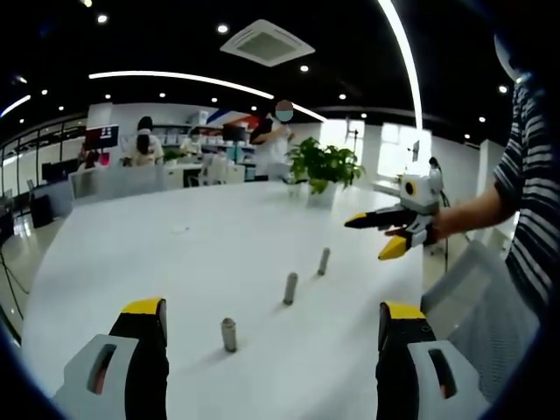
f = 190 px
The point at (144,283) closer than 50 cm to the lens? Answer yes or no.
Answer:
yes
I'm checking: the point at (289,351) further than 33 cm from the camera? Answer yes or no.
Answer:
no
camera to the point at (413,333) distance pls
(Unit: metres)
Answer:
0.057 m
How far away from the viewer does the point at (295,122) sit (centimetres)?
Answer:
564.8 cm
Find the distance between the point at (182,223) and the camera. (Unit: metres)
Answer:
0.534 m
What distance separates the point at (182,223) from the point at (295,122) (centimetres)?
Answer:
610.8 cm
